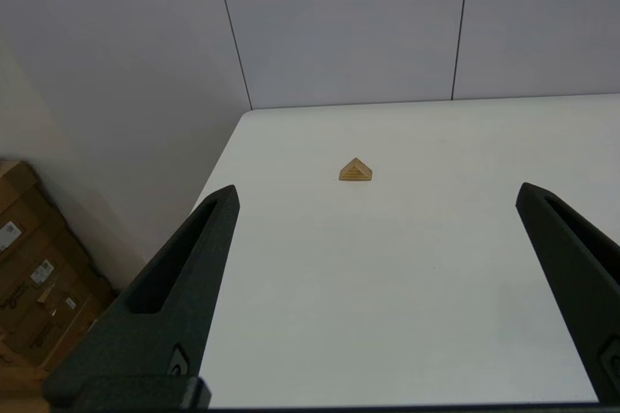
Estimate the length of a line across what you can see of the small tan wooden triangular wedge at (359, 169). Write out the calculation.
True size ~ 4.2 cm
Edges: (341, 169), (370, 169)
Apparent size = 370 - 341 = 29 px
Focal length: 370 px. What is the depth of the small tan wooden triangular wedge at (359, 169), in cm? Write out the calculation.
Depth = focal length * true size / apparent size = 370 * 4.2 / 29 = 53.6 cm
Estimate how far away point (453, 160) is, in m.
0.57
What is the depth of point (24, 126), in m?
0.83
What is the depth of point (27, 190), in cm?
91.0
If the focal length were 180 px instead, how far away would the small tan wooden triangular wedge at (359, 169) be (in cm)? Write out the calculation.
Depth = focal length * true size / apparent size = 180 * 4.2 / 29 = 26.1 cm
